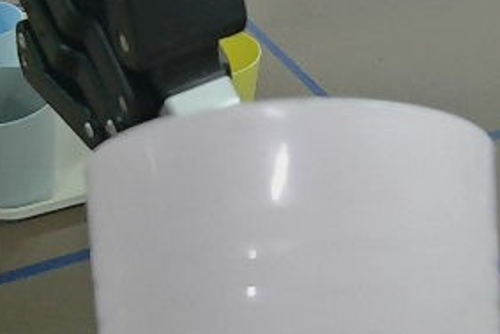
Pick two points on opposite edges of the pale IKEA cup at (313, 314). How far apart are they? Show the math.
Actual span ≈ 7.4 cm
Edge pixels: (99, 320), (498, 309)
Span in pixels = √((498 − 99)² + (320 − 309)²) = 399 px
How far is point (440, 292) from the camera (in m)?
0.141
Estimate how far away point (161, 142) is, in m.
0.143
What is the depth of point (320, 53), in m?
0.768
